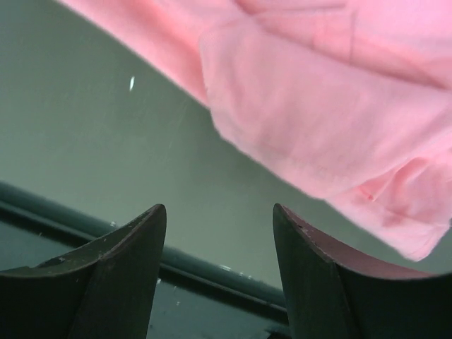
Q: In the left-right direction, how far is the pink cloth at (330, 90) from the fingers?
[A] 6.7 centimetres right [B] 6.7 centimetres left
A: [A] 6.7 centimetres right
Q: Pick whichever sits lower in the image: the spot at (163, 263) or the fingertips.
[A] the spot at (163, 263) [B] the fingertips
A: [A] the spot at (163, 263)
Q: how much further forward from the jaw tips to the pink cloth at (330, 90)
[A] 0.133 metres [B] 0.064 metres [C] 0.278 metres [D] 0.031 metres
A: [B] 0.064 metres
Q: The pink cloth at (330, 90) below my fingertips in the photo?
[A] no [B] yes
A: [A] no
